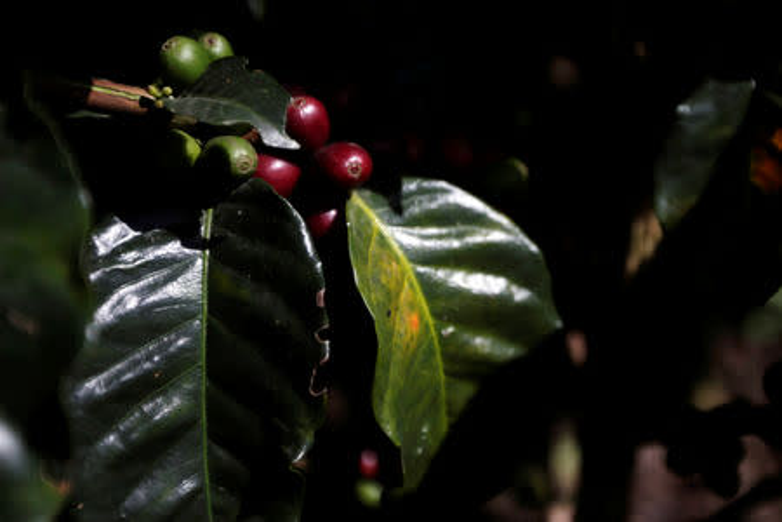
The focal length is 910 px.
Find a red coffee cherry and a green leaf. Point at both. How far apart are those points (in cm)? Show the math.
Red coffee cherry: at (344, 162), depth ~ 24.2 cm
Green leaf: at (442, 303), depth ~ 26.1 cm
Gap in the image plane ~ 4.7 cm
Depth gap = 26.1 - 24.2 = 1.9 cm
Straight-line distance = sqrt(gap in the image plane**2 + depth gap**2) = sqrt(4.7**2 + 1.9**2) = 5.1 cm
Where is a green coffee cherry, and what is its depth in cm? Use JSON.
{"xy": [230, 155], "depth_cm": 21.8}
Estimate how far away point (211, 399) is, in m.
0.231
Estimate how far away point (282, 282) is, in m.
0.234
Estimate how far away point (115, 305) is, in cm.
22.6
